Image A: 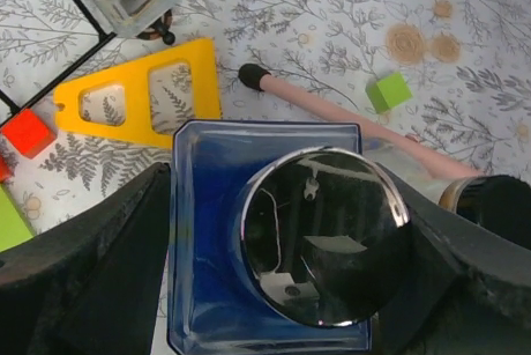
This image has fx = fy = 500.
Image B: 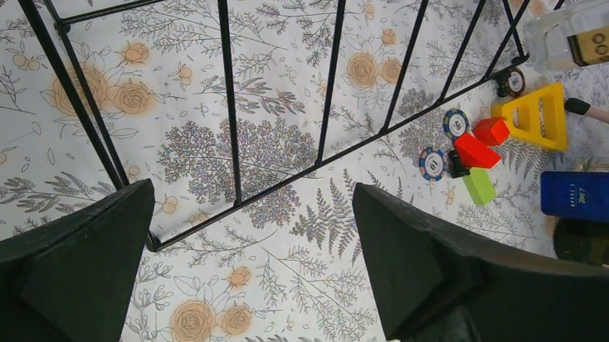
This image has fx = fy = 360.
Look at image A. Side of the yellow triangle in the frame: left.
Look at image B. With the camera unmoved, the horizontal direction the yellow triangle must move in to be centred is left.
